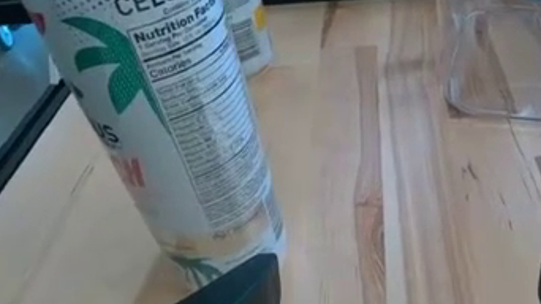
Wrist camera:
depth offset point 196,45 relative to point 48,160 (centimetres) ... -19
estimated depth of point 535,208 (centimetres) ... 24
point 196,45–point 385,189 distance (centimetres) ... 15
